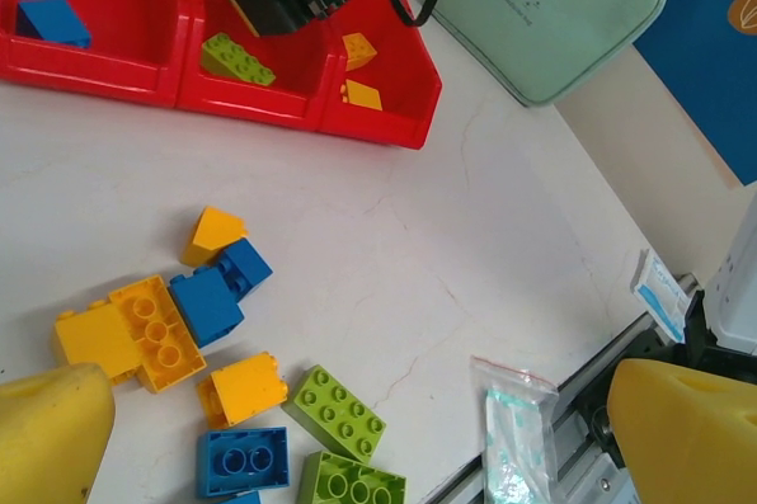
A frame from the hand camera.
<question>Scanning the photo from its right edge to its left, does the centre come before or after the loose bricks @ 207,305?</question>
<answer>before</answer>
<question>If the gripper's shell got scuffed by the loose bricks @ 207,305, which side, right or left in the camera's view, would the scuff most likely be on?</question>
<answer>left</answer>
